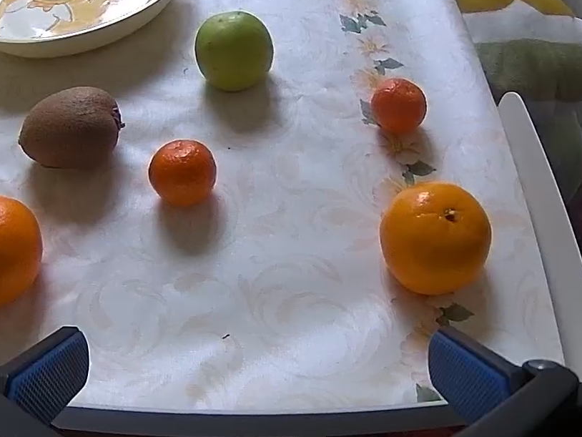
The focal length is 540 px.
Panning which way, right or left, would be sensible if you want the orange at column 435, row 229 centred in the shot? right
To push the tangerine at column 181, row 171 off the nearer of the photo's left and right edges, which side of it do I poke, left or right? right
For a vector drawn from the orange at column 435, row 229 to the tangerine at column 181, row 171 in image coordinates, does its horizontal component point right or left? left
